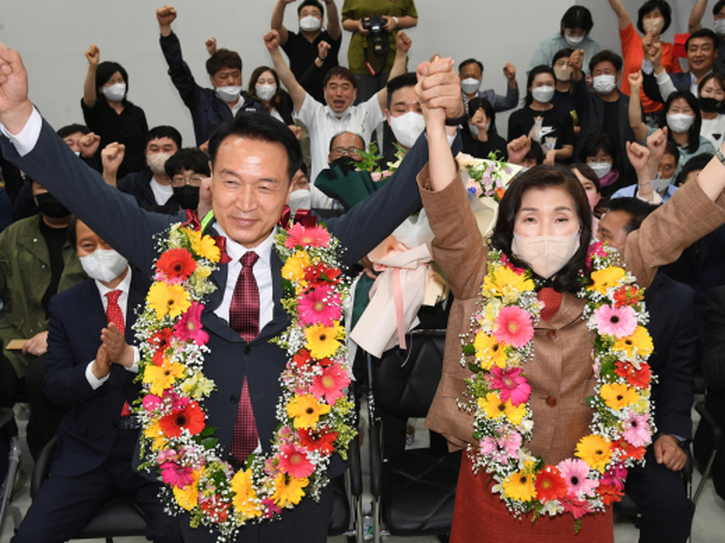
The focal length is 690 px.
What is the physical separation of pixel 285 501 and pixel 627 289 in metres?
1.22

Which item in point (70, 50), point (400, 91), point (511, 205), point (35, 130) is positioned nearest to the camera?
point (35, 130)

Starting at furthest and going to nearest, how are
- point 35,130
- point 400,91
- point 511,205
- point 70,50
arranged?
point 70,50
point 400,91
point 511,205
point 35,130

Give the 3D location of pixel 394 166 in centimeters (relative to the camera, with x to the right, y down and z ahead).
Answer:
(14, -46, 306)

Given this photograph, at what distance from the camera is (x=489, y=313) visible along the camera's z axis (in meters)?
2.15

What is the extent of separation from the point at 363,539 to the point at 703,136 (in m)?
4.95

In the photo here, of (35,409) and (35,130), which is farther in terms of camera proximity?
(35,409)

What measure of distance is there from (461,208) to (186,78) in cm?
457

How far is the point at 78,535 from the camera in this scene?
9.00 ft

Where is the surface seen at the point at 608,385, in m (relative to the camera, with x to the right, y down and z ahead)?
(0.76, 0.35, 2.13)

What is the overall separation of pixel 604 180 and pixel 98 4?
599 cm

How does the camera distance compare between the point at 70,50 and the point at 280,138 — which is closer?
the point at 280,138

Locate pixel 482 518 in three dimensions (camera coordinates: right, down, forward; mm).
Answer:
(386, 794, 2223)

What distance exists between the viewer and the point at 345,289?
212cm

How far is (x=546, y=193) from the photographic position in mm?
2132

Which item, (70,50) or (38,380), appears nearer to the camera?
(38,380)

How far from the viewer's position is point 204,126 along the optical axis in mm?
5953

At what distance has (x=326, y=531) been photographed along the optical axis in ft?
6.90

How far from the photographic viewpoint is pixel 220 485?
1.96 metres

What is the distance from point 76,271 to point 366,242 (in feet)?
8.61

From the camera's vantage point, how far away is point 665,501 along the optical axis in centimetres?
278

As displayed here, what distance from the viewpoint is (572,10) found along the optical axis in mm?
7357

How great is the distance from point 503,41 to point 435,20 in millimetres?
877
